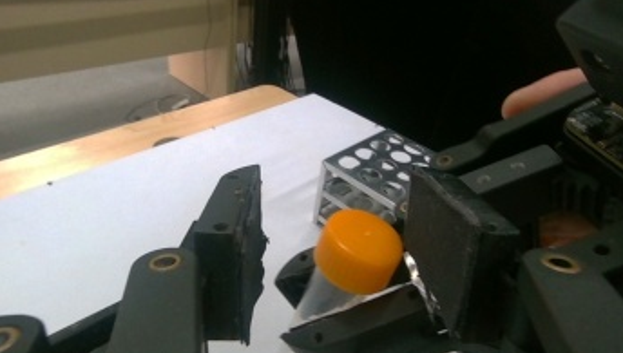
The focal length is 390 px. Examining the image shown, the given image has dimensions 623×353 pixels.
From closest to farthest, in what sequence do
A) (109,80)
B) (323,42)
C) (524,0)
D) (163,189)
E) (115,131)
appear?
(163,189), (115,131), (524,0), (323,42), (109,80)

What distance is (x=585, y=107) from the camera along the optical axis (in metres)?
0.122

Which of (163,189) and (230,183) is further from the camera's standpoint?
(163,189)

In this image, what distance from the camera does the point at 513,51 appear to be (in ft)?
3.171

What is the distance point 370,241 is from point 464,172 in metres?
0.052

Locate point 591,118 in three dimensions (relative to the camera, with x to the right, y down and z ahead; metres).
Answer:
(0.082, -0.017, 0.118)

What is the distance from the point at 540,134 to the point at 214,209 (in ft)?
0.355

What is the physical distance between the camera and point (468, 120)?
1110 millimetres

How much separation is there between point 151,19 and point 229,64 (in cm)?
42.8

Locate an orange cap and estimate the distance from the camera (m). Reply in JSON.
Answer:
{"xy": [357, 250], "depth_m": 0.095}

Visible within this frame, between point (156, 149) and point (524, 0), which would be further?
point (524, 0)

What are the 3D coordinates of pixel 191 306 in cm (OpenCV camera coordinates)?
(-1.9, 2.0, 6.0)

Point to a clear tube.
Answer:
[316, 297]

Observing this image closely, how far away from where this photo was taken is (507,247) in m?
0.068

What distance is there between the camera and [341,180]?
1.191ft

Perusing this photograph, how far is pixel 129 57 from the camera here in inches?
60.62

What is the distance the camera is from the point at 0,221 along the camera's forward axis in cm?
33.2

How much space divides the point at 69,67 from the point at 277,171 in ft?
4.371

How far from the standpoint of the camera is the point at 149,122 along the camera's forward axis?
1.785ft
